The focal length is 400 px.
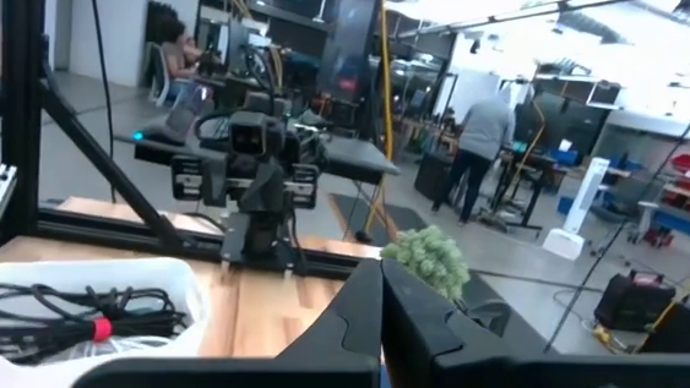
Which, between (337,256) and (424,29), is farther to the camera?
(424,29)

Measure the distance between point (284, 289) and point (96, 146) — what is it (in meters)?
0.354

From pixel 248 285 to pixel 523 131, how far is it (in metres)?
4.301

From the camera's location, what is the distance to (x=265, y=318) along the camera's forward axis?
55.3 centimetres

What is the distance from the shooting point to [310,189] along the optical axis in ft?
1.735

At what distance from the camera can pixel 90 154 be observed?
0.573 metres

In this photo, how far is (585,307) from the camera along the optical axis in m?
2.903

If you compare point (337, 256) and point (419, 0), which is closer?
point (337, 256)

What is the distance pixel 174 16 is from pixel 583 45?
4.834 meters

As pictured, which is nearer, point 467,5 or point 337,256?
point 337,256

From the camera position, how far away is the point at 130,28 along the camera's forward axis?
15.538ft

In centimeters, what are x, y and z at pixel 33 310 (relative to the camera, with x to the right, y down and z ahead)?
(-30.6, 11.5, 38.1)

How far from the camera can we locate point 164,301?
0.455 metres

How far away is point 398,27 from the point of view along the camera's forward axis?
484.1cm

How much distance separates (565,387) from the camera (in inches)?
1.36

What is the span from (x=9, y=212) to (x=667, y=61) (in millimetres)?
5830

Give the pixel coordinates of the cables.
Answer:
(66, 312)

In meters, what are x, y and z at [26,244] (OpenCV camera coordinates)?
(-0.467, 0.074, 0.571)
